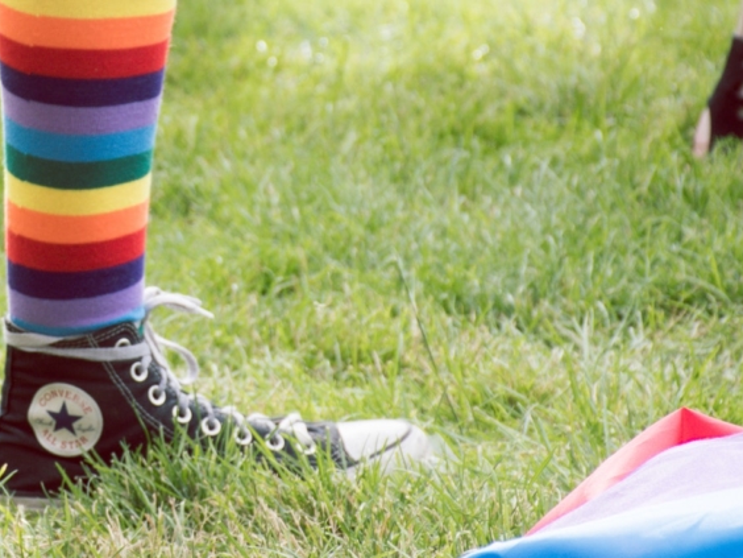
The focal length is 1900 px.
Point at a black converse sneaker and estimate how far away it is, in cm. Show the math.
Location: (144, 412)
Edge pixels: (3, 403), (434, 443)
Size in pixels = √((434 − 3)² + (443 − 403)²) = 433 px
Real size ≈ 25.5 cm
Depth = focal length × real size ÷ size in pixels = 1900 × 25.5 ÷ 433 = 111.9 cm
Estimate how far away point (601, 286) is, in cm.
138.5
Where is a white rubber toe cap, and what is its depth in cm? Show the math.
Location: (387, 443)
Edge pixels: (335, 429), (436, 451)
Size in pixels = √((436 − 335)² + (451 − 429)²) = 103 px
Real size ≈ 6.3 cm
Depth = focal length × real size ÷ size in pixels = 1900 × 6.3 ÷ 103 = 116.2 cm
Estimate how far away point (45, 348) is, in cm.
109.3
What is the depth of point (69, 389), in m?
1.102
